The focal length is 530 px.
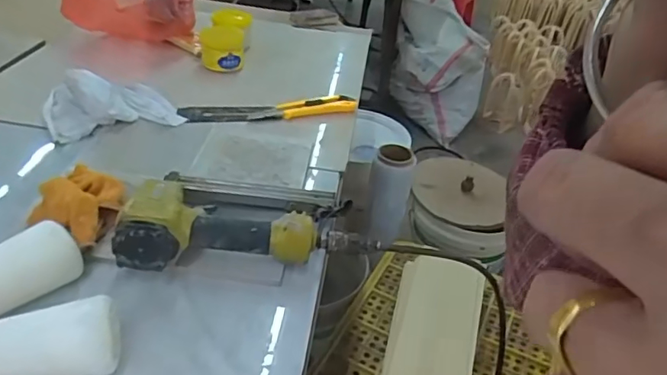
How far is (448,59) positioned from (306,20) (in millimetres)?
1023

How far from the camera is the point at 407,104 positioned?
230.0cm

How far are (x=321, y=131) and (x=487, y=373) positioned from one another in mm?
538

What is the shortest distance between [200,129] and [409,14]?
156.5 cm

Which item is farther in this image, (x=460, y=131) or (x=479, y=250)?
(x=460, y=131)

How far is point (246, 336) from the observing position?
501 mm

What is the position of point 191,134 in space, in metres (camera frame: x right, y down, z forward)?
(-0.204, -0.076, 0.766)

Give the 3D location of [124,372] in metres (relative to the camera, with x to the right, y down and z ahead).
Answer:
(-0.176, 0.156, 0.449)

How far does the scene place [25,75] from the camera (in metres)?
0.868

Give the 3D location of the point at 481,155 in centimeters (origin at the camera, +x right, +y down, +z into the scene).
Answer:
(62.8, -13.5, 226.8)

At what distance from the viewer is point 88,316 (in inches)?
17.14

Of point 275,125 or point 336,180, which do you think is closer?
point 336,180

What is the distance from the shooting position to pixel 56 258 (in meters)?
0.502

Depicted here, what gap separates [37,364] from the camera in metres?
0.409

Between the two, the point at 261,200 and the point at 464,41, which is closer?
the point at 261,200

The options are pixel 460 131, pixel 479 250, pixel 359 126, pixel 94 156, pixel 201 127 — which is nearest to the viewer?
pixel 94 156

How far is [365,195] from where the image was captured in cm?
141.7

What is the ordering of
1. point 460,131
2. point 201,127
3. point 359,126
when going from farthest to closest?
point 460,131
point 359,126
point 201,127

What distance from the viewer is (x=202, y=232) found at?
0.539 meters

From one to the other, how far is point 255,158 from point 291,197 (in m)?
0.122

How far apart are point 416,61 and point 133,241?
1.941 meters

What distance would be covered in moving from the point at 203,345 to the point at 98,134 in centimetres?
40.6

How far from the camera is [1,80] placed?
840 mm
